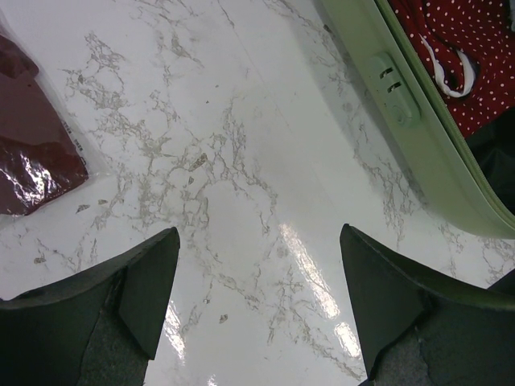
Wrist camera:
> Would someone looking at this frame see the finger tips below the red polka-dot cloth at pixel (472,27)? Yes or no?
Yes
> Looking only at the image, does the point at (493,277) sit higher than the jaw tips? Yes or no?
No
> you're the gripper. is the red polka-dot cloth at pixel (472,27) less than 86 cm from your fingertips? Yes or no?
Yes
